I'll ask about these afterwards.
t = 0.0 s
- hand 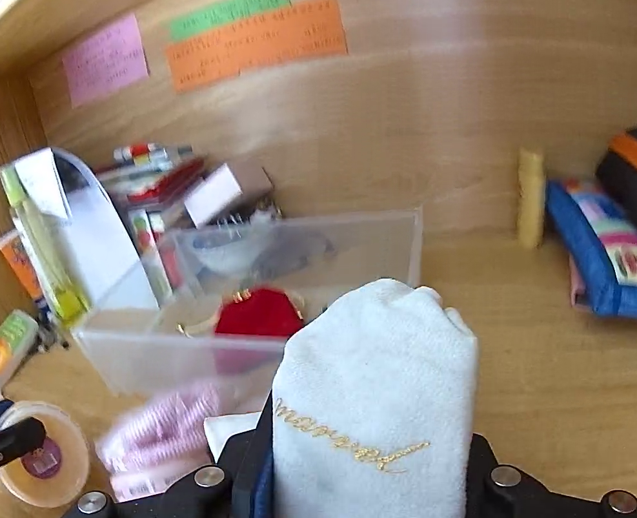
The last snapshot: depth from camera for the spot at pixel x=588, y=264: 249 mm
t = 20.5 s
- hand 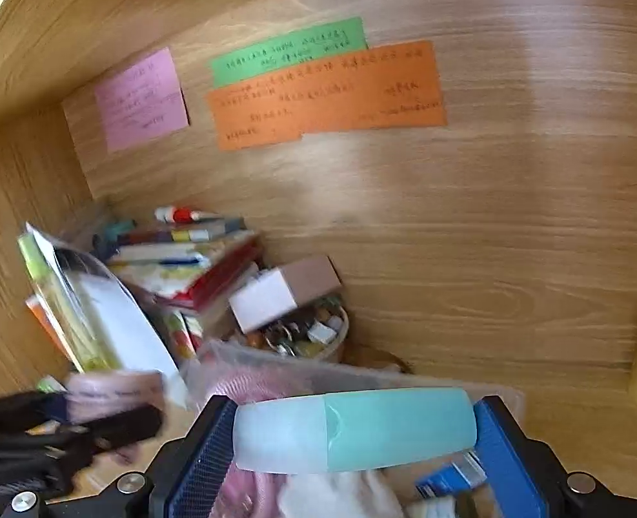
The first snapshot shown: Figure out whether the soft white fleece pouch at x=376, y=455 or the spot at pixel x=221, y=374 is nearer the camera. the soft white fleece pouch at x=376, y=455
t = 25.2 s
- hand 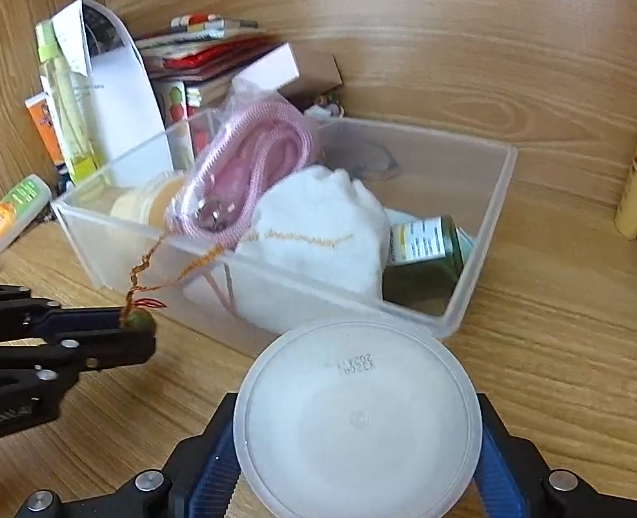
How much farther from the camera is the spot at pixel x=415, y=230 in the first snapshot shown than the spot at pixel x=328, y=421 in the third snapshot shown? 202 mm
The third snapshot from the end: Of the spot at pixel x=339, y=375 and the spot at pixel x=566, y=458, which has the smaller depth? the spot at pixel x=339, y=375
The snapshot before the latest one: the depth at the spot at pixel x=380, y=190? 319 mm
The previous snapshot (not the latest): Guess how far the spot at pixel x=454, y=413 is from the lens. 104 mm
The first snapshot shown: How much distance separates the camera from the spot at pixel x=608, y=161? 297 mm
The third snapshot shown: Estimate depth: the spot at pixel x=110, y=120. 371 mm
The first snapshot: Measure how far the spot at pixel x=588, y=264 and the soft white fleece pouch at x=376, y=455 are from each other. 254 mm
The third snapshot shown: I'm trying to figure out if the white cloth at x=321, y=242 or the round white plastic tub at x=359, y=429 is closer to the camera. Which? the round white plastic tub
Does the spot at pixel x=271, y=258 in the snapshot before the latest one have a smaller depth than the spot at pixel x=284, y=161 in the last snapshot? no
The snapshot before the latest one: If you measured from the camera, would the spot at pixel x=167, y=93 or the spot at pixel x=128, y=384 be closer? the spot at pixel x=128, y=384
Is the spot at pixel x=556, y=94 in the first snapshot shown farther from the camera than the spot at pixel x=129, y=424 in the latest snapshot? yes
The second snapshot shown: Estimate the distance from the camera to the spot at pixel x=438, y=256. 322 mm
